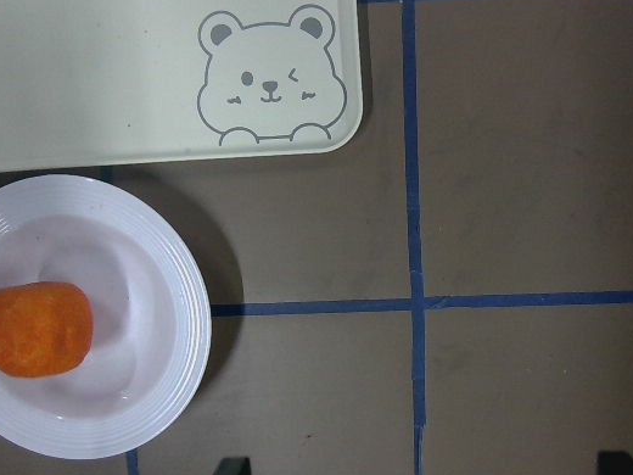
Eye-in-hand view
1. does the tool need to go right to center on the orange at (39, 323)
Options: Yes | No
No
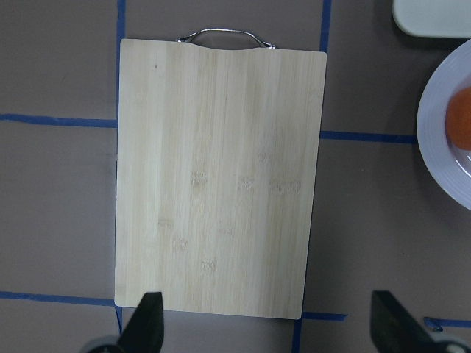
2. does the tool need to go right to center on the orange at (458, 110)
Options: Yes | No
Yes
